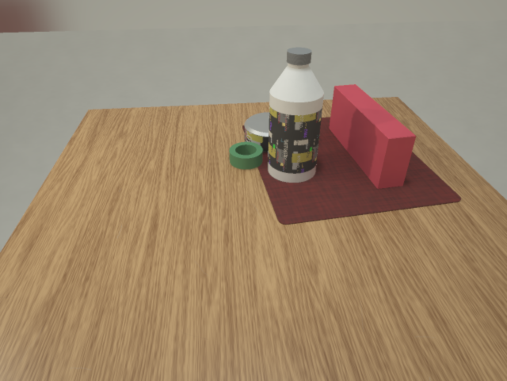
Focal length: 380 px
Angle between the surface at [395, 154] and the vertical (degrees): 0
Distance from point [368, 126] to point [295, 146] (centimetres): 10.9
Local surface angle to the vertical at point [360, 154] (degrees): 0
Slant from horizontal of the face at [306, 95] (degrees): 57
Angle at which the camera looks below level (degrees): 35
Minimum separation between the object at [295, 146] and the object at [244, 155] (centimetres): 1.2
